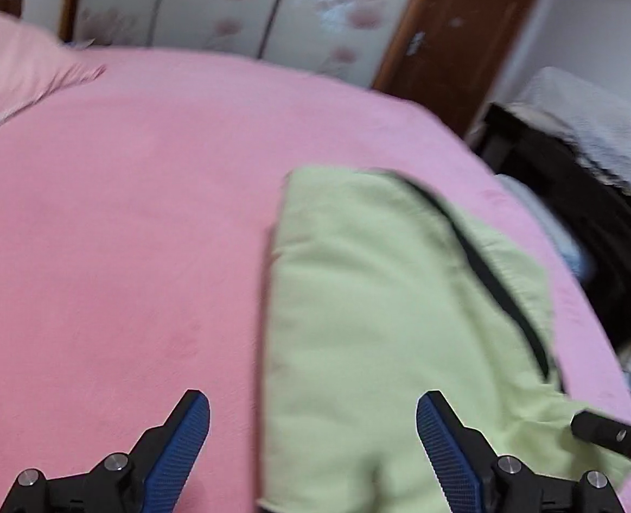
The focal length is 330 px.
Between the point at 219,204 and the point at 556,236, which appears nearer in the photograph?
the point at 219,204

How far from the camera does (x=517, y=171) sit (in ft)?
5.414

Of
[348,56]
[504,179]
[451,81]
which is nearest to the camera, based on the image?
[504,179]

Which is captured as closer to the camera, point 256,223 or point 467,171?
point 256,223

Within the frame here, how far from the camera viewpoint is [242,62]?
1108 mm

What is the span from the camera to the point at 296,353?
175 millimetres

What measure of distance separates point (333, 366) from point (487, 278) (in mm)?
147

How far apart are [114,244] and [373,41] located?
1.999m

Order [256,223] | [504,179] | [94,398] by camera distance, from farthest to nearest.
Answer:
[504,179], [256,223], [94,398]

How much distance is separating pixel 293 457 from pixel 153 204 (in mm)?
266

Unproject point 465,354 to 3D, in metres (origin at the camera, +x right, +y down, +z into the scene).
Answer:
(0.102, 0.063, 0.203)

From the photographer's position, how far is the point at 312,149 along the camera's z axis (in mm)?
516

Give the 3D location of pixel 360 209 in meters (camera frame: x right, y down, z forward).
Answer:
(0.035, -0.037, 0.256)

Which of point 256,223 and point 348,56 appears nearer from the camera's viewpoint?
point 256,223

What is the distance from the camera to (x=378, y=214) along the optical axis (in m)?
0.256

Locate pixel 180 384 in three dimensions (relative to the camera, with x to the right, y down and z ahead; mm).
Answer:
(-81, 74, 177)

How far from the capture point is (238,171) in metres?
0.392

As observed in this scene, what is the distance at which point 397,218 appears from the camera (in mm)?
260

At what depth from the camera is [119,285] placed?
21.6 centimetres

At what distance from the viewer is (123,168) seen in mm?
336

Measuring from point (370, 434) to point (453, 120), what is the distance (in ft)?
9.876

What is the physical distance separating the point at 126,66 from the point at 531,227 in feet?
3.890

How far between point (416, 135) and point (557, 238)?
2.315 feet
